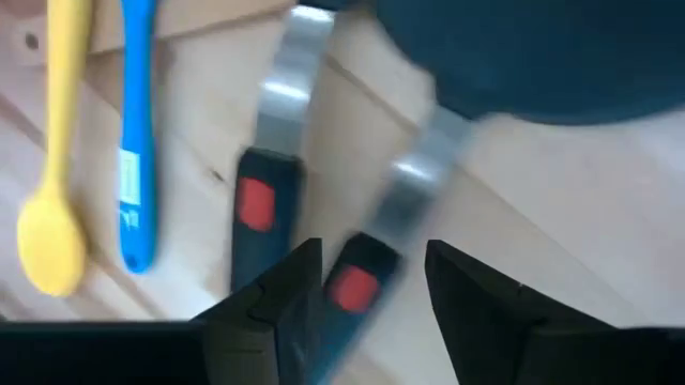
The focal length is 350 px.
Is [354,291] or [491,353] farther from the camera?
[354,291]

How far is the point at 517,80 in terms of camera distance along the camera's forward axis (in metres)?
0.116

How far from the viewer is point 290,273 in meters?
0.077

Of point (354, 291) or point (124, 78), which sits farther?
point (124, 78)

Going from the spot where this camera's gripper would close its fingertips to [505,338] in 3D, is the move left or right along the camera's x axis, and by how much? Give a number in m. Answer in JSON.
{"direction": "right", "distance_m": 0.019}

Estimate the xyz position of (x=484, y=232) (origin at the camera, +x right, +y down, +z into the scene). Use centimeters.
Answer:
(5.6, 1.6, 13.8)

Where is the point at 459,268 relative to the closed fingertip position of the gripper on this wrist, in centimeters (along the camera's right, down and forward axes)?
(1.6, -0.1, -3.1)

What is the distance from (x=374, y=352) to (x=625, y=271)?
0.108 metres

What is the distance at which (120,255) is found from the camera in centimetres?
18.4

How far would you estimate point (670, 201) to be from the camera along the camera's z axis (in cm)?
11.8

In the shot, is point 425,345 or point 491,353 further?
point 425,345

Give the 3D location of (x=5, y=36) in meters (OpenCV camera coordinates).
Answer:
(-0.186, -0.086, 0.189)

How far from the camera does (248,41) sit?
0.149 meters

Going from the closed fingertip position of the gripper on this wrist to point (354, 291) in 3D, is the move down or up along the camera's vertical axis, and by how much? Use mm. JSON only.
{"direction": "down", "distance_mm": 20}

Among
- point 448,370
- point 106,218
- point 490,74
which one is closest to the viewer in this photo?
point 490,74

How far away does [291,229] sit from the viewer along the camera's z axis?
0.136m

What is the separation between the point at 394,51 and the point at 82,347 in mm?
130

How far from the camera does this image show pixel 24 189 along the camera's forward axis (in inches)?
8.31

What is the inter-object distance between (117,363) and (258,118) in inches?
4.08

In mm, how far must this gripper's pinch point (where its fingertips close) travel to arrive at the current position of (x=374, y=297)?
35

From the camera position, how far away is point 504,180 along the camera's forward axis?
0.132 metres

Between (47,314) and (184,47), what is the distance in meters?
0.206

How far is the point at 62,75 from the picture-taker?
162 mm

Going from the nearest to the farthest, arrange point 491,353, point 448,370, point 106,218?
point 491,353, point 448,370, point 106,218

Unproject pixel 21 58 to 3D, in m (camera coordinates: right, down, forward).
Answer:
(-0.177, -0.075, 0.189)

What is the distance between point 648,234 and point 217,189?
17.8cm

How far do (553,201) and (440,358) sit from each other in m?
0.084
